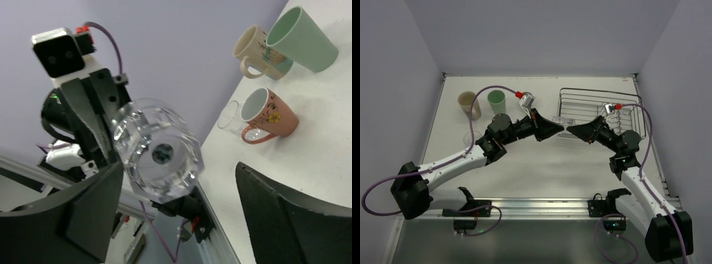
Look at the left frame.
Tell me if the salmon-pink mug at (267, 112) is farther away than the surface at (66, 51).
yes
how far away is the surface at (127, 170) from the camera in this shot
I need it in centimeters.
12.6
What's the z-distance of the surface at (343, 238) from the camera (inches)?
2.1
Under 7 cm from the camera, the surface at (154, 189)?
no
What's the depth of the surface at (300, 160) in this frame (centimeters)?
40.6
